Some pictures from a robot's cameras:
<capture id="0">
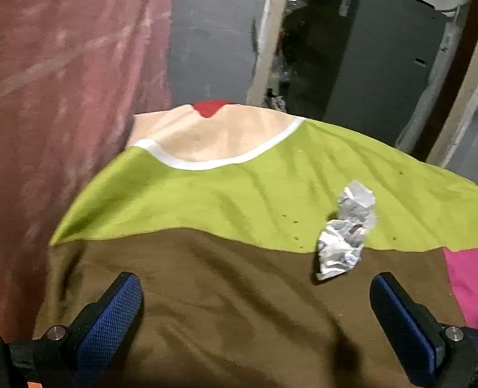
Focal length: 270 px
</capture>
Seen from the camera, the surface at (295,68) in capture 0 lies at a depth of 1.362 m.
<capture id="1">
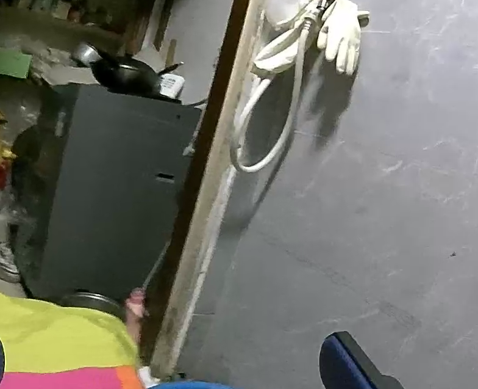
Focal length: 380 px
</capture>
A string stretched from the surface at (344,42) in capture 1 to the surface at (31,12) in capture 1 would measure 1.672 m.
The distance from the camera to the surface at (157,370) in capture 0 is 0.095 m.
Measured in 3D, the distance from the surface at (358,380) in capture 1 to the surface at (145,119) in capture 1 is 1.247 m.
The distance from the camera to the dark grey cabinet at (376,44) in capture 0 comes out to 0.854 m.
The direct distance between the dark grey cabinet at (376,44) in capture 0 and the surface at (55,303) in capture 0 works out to 1.170 m.
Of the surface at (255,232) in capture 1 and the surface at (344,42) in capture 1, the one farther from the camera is the surface at (255,232) in capture 1.
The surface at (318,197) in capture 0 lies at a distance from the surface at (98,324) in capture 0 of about 0.187 m.
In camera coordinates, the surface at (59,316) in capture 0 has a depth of 0.100 m.
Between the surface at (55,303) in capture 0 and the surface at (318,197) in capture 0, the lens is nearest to the surface at (55,303) in capture 0.
